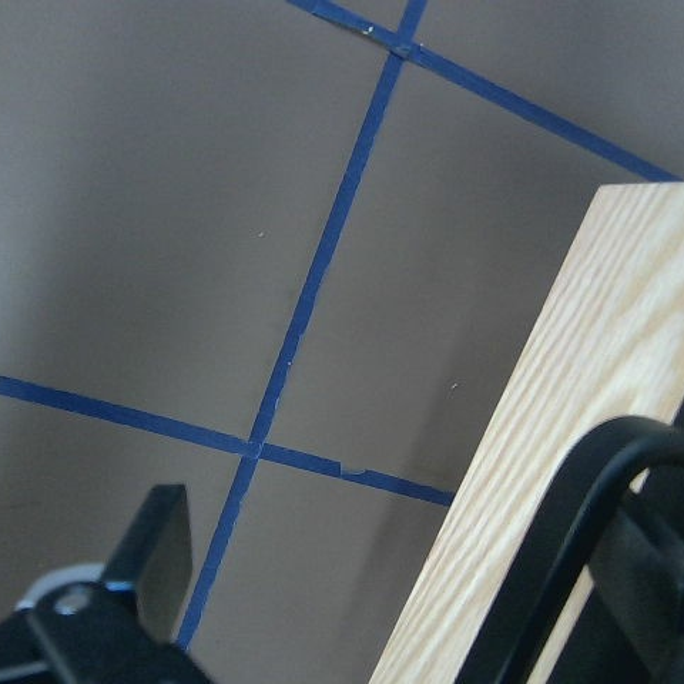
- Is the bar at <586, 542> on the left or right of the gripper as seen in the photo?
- right
